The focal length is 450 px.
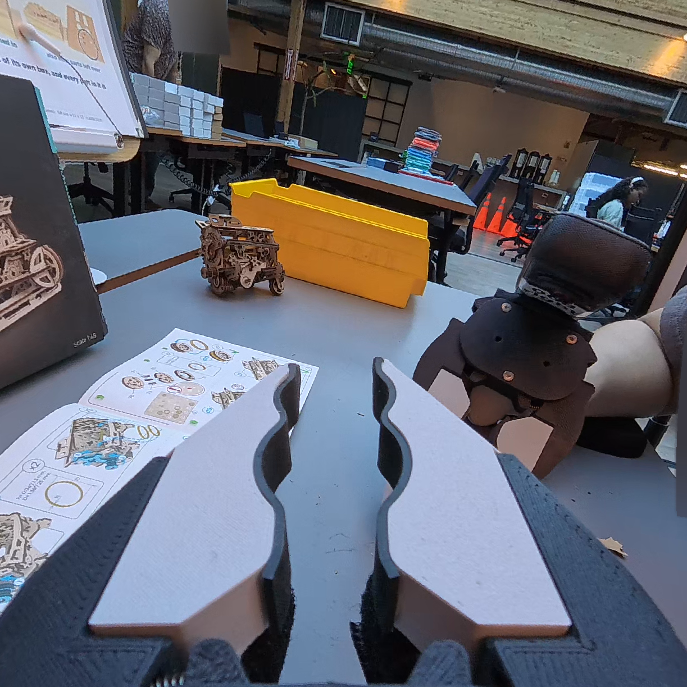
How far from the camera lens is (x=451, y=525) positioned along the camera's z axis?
7.5 centimetres

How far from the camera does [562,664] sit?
53mm

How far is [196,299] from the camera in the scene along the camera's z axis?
51.9 cm

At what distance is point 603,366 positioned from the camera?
0.380 metres

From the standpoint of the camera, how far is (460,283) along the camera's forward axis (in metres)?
4.386

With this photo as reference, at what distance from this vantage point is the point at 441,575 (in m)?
0.065

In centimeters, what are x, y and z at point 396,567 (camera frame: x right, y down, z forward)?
(0.9, 3.6, 6.7)

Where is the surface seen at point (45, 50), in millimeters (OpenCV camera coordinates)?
(-239, -227, 402)

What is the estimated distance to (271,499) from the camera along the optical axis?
80 millimetres

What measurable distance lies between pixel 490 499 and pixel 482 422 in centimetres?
19.8

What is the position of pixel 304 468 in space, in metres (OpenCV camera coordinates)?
(-0.026, 0.086, 0.290)

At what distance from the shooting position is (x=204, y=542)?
7.1cm

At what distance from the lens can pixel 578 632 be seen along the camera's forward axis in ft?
0.188

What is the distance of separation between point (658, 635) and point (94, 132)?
1.636 feet

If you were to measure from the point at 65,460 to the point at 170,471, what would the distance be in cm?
19.8
